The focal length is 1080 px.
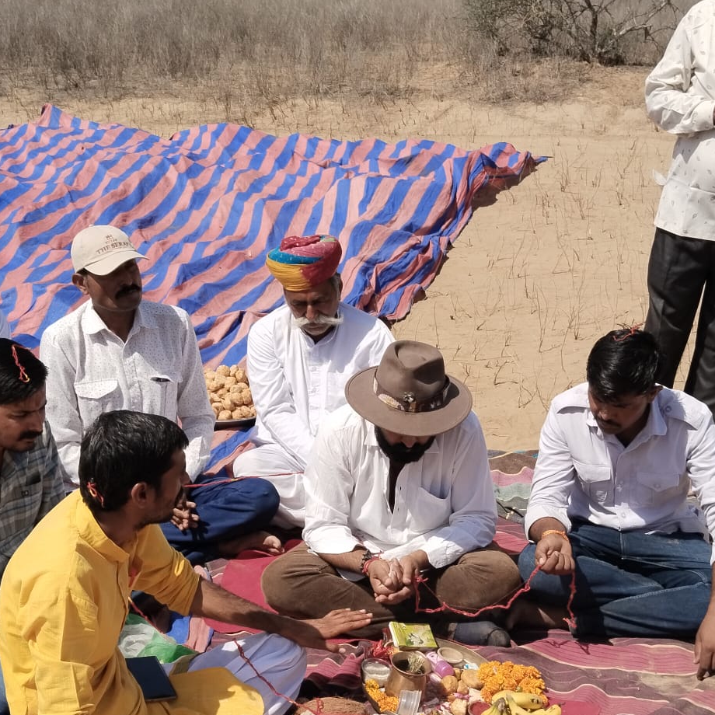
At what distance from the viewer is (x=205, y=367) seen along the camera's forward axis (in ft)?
21.5

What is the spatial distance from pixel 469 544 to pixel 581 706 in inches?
31.6

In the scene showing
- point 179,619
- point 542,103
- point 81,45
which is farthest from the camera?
point 81,45

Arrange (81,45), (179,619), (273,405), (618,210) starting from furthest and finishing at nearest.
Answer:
(81,45), (618,210), (273,405), (179,619)

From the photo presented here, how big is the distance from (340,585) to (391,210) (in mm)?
4526

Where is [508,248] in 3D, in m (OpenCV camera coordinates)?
(1.17, -0.83, 8.40)

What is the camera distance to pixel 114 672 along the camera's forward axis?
3057 mm

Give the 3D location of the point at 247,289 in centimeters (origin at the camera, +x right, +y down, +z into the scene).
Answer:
(-74, -45, 731)

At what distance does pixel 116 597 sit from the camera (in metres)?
2.99

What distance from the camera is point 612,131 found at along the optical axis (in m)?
11.5

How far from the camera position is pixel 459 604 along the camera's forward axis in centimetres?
414

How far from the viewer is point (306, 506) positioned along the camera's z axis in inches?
180

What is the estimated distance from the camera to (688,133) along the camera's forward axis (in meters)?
5.08

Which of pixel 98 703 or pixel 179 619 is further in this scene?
pixel 179 619

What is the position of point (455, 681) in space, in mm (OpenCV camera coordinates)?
(348, 1157, 3773)

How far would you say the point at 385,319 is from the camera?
284 inches

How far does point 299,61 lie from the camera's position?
14614mm

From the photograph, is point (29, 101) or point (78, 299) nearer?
point (78, 299)

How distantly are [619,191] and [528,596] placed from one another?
5919 millimetres

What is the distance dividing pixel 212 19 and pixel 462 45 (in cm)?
394

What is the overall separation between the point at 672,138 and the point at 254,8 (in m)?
8.69

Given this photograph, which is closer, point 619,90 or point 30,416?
point 30,416

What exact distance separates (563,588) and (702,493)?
652 mm
